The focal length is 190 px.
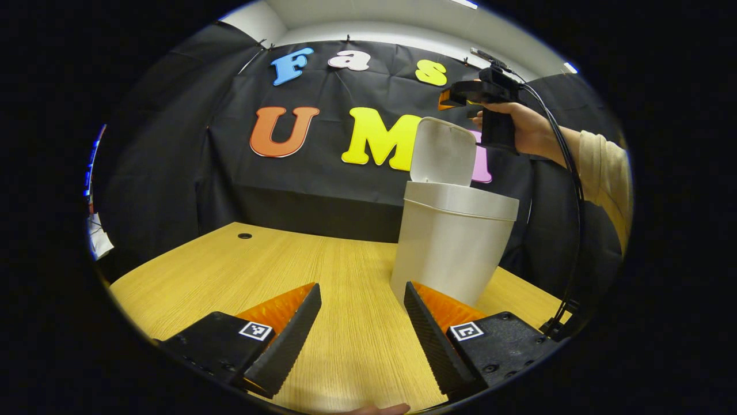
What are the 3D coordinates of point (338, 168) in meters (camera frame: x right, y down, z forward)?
(-0.104, -0.193, 0.682)

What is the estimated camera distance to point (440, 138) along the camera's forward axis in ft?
1.210

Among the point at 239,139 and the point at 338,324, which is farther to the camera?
the point at 239,139

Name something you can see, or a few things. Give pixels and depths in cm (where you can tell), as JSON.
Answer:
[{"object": "pale sleeve", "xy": [604, 173]}, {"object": "white desktop garbage bin", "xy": [452, 248], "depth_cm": 24.0}, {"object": "black cable", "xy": [579, 196]}, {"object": "wooden desktop", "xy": [230, 271], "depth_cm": 31.3}]

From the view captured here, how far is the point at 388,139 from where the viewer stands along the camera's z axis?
0.686 m

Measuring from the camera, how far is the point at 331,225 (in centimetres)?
69.3

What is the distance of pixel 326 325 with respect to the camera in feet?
0.794

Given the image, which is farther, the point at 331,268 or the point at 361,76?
the point at 361,76

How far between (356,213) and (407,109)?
1.857 feet

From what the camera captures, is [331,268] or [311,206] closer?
[331,268]

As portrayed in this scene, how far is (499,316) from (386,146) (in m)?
0.723

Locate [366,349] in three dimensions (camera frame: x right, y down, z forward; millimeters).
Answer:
(1, 226, 199)

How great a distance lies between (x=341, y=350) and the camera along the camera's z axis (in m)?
0.191

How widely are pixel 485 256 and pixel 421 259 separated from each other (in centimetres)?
11.1

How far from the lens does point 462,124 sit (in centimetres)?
69.2

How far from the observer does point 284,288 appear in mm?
318

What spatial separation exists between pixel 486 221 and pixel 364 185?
1.707 ft

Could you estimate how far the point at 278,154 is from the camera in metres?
0.648
